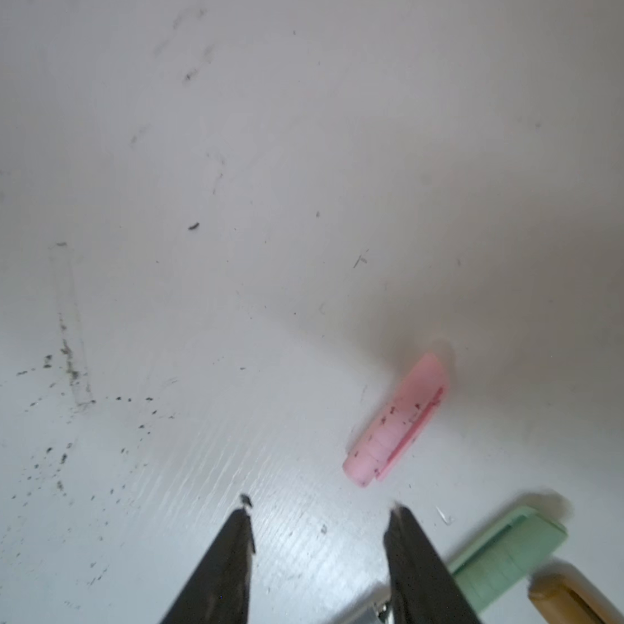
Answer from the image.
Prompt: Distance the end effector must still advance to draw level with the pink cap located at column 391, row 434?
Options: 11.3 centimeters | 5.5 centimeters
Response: 5.5 centimeters

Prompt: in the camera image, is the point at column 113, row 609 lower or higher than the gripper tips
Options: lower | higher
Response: lower

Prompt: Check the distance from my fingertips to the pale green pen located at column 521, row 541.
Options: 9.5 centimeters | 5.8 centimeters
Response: 9.5 centimeters

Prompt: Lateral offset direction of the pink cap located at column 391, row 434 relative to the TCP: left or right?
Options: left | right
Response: right

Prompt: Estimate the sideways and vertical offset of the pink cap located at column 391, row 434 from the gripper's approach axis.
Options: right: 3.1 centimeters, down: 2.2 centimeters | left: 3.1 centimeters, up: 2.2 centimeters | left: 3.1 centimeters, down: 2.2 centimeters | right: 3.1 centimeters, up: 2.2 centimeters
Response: right: 3.1 centimeters, down: 2.2 centimeters

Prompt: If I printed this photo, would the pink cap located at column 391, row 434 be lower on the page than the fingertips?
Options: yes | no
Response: no

